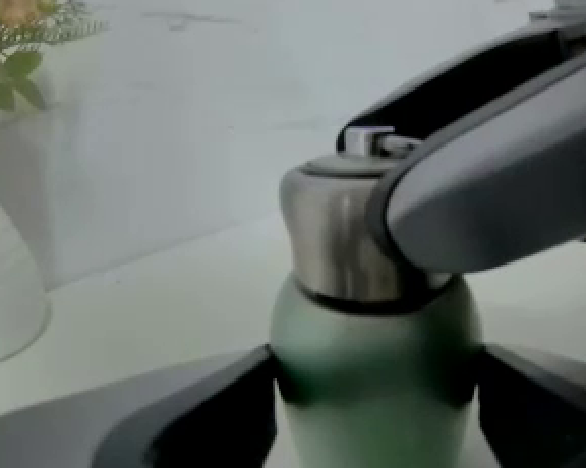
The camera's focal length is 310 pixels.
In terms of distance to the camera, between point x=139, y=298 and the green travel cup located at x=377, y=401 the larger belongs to point x=139, y=298.
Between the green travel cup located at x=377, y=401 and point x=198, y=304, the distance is 219 mm.
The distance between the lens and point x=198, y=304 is 280 mm.
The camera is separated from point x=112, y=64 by 307 mm.
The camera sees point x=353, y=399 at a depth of 93 mm.
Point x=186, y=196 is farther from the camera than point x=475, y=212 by 365 mm.
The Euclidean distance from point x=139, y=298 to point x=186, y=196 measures 157 mm.
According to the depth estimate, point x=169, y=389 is 81 mm from the camera.
